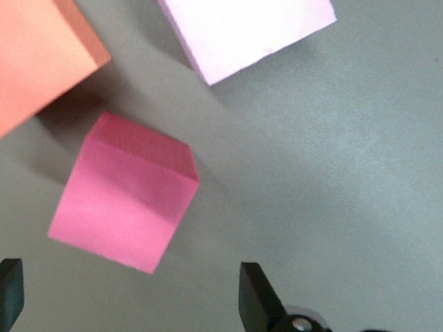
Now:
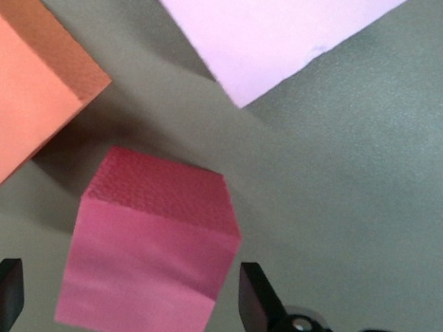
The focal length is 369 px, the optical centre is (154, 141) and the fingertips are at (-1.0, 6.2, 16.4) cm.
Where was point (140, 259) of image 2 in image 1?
[122, 190]
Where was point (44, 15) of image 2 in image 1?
out of view
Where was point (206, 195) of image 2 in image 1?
[176, 154]
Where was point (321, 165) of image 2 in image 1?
[265, 146]
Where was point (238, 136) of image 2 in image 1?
[205, 115]
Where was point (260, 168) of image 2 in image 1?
[219, 143]
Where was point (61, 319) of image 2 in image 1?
[53, 235]
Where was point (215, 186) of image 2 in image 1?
[183, 151]
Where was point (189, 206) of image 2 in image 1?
[163, 157]
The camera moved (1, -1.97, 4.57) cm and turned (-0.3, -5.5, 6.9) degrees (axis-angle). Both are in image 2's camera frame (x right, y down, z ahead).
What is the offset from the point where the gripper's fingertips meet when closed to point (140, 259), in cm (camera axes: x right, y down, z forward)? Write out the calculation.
Match in image 1: (122, 190)
Lens distortion: small
Corrected for the turn = (122, 190) rotated by (0.3, 5.5, -6.9) degrees = (163, 189)
Parallax in y = 189 - 259 = -70 px
Pixels from centre = 189 - 141 = 48 px
Depth = (focal length · move down - pixels from centre · move ahead) / parallax = (369 · (-1.97) - 48 · 4.57) / (-70) = (-726.93 - 219.36) / (-70) = -946.29 / (-70) = 13.5 cm
Right of the camera = (x - centre x) · depth / focal length = (140 - 154) · 13.5 / 369 = -0.5 cm
Down from the camera = (y - centre y) · depth / focal length = (259 - 141) · 13.5 / 369 = 4.3 cm
From the fingertips = (right, down, depth) - fingertips = (-0.5, 4.3, 13.5) - (-1.0, 6.2, 16.4) = (0.5, -1.9, -2.9) cm
Would closing now pinch that exact spot? no
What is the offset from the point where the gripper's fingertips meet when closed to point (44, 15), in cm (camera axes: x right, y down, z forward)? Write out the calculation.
Match in image 1: out of view, so can't triangulate
Depth ≈ 15.7 cm
Right of the camera = (x - centre x) · depth / focal length = (44 - 154) · 15.7 / 369 = -4.7 cm
Down from the camera = (y - centre y) · depth / focal length = (15 - 141) · 15.7 / 369 = -5.4 cm
From the fingertips = (right, down, depth) - fingertips = (-4.7, -5.4, 15.7) - (-1.0, 6.2, 16.4) = (-3.7, -11.6, -0.7) cm
Would closing now pinch that exact spot? no
